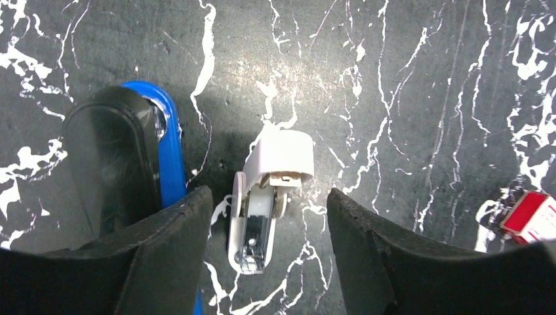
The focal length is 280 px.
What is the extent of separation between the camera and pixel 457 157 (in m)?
0.204

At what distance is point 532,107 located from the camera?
0.210 meters

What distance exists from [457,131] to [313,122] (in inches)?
4.29

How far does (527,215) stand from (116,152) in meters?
0.279

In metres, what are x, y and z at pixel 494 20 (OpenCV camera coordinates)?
(0.149, -0.094, 0.189)

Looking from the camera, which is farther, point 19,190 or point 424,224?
point 424,224

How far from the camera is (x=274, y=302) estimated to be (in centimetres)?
19.4

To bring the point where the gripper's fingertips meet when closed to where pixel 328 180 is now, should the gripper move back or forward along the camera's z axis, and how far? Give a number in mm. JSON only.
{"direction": "forward", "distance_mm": 36}

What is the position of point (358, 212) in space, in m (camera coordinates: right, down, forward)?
(0.032, 0.020, 0.106)

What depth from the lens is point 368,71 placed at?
0.581 ft

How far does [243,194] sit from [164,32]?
0.096 meters

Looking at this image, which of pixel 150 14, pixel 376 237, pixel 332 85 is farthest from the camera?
pixel 332 85

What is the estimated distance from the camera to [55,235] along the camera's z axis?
6.15 inches

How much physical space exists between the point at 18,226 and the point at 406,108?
24.0 centimetres

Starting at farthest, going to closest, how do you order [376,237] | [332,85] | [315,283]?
[315,283] → [332,85] → [376,237]

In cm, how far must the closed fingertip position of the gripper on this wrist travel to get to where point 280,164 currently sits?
4.7

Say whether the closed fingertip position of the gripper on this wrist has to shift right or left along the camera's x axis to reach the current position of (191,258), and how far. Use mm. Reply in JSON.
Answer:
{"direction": "left", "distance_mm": 31}

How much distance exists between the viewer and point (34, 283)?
0.044m

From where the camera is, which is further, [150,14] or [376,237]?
[150,14]

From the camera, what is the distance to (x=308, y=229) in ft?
0.620

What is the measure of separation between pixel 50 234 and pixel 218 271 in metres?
0.097

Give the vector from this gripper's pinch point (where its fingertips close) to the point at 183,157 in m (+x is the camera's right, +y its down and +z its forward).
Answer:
(-0.049, -0.019, 0.014)

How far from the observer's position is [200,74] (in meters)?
0.156

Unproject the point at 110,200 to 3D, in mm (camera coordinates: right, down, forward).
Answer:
(-61, 15, 105)

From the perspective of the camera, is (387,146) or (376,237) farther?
(387,146)

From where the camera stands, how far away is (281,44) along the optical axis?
0.533 ft

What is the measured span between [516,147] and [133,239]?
0.265 meters
